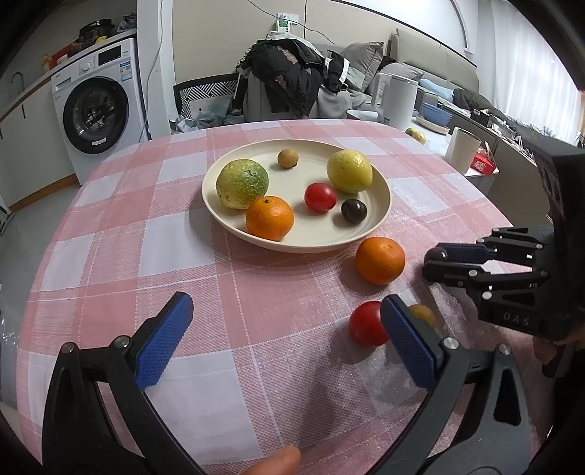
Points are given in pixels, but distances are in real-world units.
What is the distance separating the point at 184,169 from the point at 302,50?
1.017 meters

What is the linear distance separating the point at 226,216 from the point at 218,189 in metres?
0.027

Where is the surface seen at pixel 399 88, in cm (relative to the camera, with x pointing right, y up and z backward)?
(42.4, 52.4, -64.0)

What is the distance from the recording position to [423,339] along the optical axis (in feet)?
0.219

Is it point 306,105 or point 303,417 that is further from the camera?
point 306,105

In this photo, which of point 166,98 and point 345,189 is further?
point 166,98

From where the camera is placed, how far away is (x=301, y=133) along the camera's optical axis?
0.390 metres

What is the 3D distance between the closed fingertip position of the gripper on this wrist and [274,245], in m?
0.038

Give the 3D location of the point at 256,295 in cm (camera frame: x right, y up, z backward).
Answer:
(-2.2, -4.9, -15.8)

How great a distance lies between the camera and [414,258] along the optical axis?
0.188 metres

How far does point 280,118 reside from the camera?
1.034 meters

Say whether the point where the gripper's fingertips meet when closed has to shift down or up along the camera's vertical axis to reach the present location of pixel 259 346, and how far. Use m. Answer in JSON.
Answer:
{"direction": "down", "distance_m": 0.042}

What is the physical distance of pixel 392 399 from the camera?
101mm

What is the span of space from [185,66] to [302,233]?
1.774 metres

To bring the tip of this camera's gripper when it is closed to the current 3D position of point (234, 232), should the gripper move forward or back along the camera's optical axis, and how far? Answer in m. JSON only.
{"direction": "forward", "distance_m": 0.039}

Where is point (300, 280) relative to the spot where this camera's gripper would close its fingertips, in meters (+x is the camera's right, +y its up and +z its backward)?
(0.011, -0.005, -0.040)

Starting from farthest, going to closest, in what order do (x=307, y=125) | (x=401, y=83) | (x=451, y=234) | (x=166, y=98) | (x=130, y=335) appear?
(x=166, y=98), (x=401, y=83), (x=307, y=125), (x=451, y=234), (x=130, y=335)

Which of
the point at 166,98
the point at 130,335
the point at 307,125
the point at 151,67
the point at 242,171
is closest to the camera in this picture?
the point at 130,335

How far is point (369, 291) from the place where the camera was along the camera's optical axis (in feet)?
0.535

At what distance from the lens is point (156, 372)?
64 mm

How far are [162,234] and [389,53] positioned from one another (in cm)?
232.0

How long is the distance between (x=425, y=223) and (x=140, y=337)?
0.272 meters

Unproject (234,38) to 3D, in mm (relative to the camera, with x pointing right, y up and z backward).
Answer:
(-385, 1412, -1186)

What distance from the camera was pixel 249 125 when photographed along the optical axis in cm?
41.1

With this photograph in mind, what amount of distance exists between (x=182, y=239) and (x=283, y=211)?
0.098 m

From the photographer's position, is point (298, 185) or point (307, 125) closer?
point (298, 185)

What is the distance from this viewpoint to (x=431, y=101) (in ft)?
3.880
